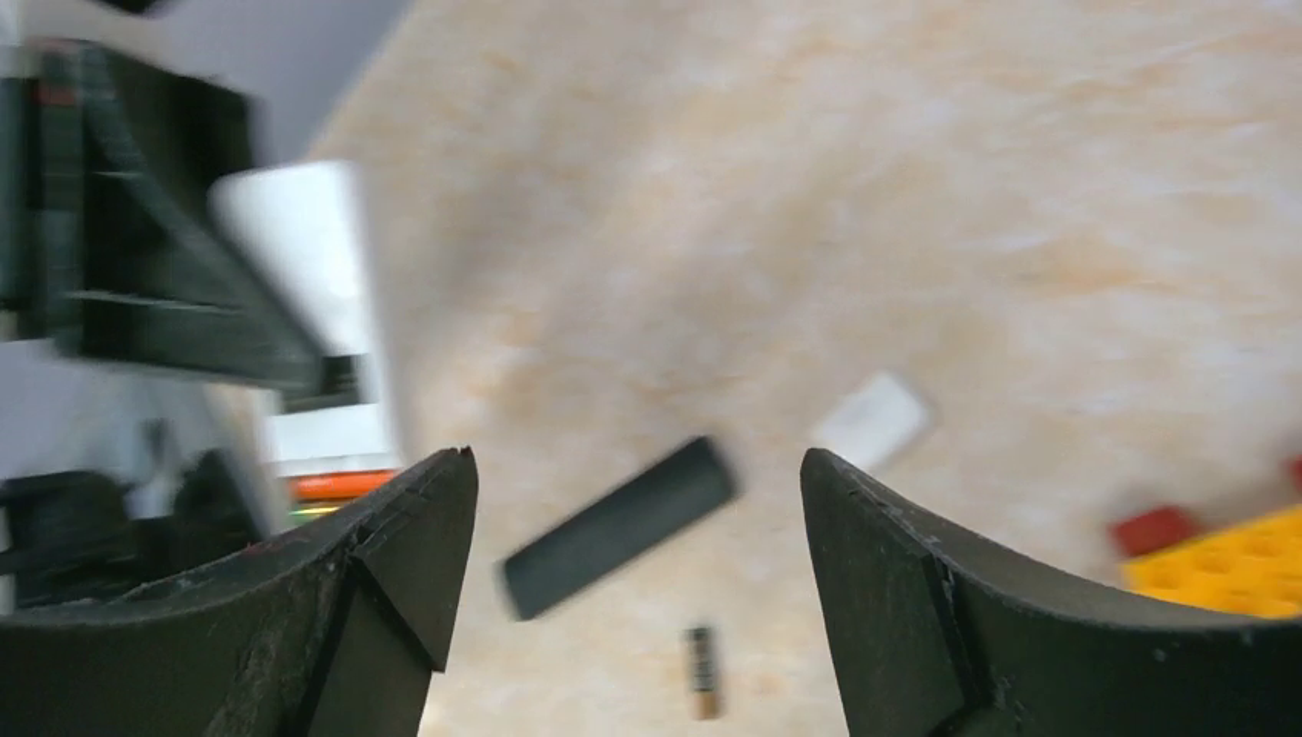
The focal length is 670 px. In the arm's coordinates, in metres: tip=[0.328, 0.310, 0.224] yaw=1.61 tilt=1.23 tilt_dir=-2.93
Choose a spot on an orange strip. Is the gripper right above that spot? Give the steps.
Orange strip: pixel (327, 487)
Where the gripper would land: (823, 533)
Offset right in the image ≈ -0.135 m
Offset up in the image ≈ 0.007 m
Image right, in the arm's axes = (cos(yaw), sin(yaw)) = (cos(1.61), sin(1.61)) = (-0.039, 0.999)
Image up, in the arm's axes = (-sin(yaw), cos(yaw)) = (-0.999, -0.039)
Move = offset right · image right + offset up · image up = -0.135 · (-0.039, 0.999) + 0.007 · (-0.999, -0.039) = (-0.002, -0.135) m
New position = tip + move = (0.328, 0.310) + (-0.002, -0.135) = (0.326, 0.175) m
Distance to move = √((-0.002)² + (-0.135)²) = 0.135 m
Lined up (within 0.02 m)? 0.135 ≥ 0.02, so no
